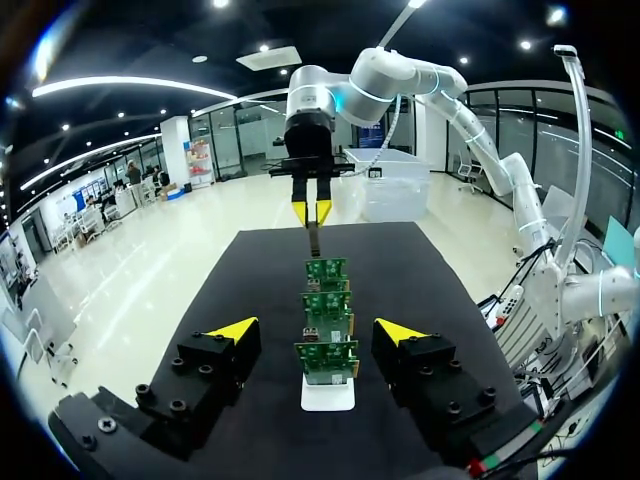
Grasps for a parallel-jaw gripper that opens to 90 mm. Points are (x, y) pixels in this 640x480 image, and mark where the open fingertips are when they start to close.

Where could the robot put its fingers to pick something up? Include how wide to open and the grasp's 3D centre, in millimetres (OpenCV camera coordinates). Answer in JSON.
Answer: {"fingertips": [[293, 359], [362, 354]], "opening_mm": 77, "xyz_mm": [7, 127, 210]}

